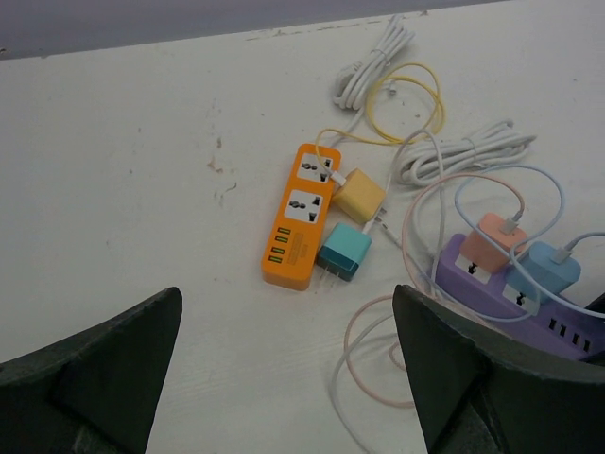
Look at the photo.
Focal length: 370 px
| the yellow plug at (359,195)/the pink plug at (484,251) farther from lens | yellow plug |
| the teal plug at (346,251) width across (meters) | 0.04 |
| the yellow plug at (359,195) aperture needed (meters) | 0.04 |
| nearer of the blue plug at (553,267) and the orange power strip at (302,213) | blue plug |
